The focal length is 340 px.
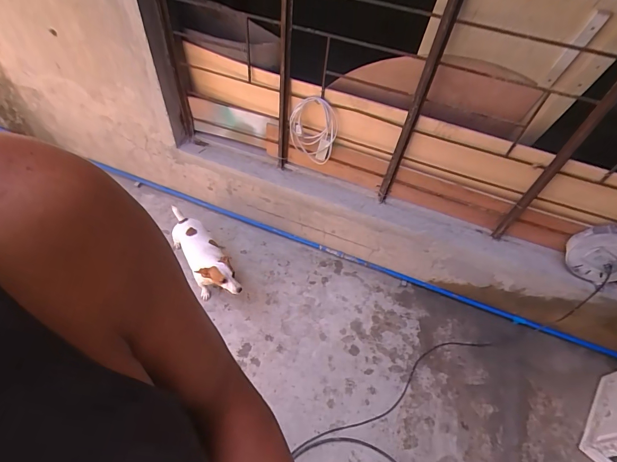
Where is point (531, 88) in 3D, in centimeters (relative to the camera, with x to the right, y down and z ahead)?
(70.5, -45.0, 107.4)

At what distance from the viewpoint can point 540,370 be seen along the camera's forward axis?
1.526 meters

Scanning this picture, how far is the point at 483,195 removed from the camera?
138.7cm

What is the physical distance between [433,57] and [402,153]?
0.388 metres

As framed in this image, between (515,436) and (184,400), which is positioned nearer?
(184,400)

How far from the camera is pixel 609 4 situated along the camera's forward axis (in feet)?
2.822

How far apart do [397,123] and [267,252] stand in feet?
3.080

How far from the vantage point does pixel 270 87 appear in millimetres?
1386

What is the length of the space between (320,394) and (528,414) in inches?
34.50

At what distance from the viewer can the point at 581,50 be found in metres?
0.958

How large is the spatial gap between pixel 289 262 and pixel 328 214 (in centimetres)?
35.6

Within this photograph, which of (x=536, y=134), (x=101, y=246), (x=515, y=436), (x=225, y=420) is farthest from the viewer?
(x=515, y=436)

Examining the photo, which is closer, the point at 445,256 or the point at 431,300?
the point at 445,256

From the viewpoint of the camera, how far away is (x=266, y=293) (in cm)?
169.6

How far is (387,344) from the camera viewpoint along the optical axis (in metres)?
1.577

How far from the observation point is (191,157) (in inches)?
67.04

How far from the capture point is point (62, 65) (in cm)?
150.1

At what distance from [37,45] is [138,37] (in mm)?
534

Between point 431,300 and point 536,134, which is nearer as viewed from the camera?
point 536,134

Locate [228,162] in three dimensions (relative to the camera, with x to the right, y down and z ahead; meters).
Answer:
(-0.398, -0.344, 1.701)

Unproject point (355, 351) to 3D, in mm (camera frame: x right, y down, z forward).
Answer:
(213, 548, 1554)

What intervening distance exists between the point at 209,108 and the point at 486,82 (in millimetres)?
1140

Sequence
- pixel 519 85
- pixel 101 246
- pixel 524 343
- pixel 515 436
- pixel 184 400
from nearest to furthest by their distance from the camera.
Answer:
pixel 101 246 → pixel 184 400 → pixel 519 85 → pixel 515 436 → pixel 524 343
